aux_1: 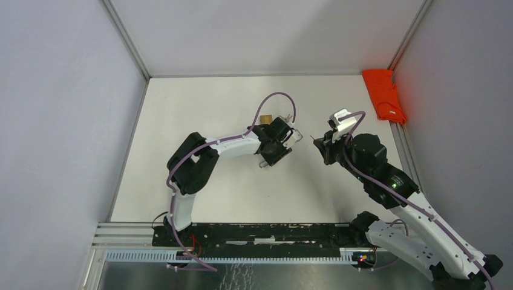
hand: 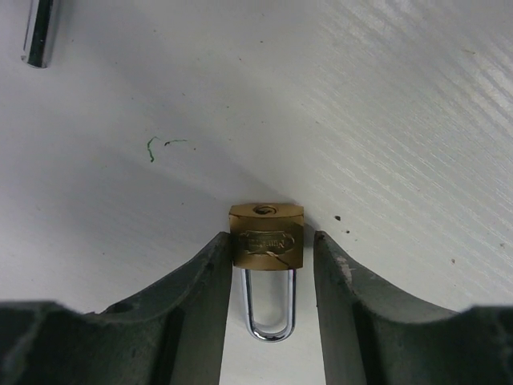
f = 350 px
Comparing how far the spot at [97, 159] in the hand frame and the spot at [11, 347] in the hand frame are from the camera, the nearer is the spot at [11, 347] in the hand frame.
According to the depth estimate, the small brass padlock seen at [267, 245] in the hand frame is 138 mm from the camera.
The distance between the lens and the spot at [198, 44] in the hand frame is 122 mm.
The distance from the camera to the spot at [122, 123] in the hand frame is 138 mm.
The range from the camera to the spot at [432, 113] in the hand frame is 122 mm.
